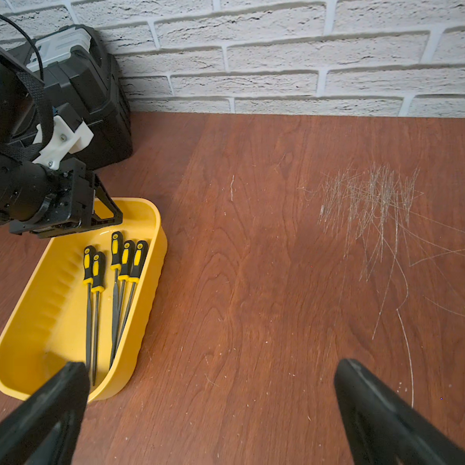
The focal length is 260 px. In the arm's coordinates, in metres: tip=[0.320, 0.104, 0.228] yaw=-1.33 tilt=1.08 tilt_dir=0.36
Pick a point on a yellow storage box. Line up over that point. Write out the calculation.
Yellow storage box: at (43, 336)
Spot straight below the gripper: (257, 405)
Error right in the image ≈ -0.282 m
Error up in the image ≈ 0.072 m
Image right, in the arm's axes = (cos(yaw), sin(yaw)) = (cos(-1.33), sin(-1.33)) = (0.238, -0.971)
Image up, in the arm's axes = (-sin(yaw), cos(yaw)) = (0.971, 0.238)
Move = error right × image right + error up × image up = -0.282 × (0.238, -0.971) + 0.072 × (0.971, 0.238) = (0.003, 0.291) m
Target = tip + move = (0.320, 0.104) + (0.003, 0.291) = (0.323, 0.395) m
Length of the move = √(0.003² + 0.291²) = 0.291 m
Lined up before the move (within 0.02 m)? 0.291 ≥ 0.02, so no
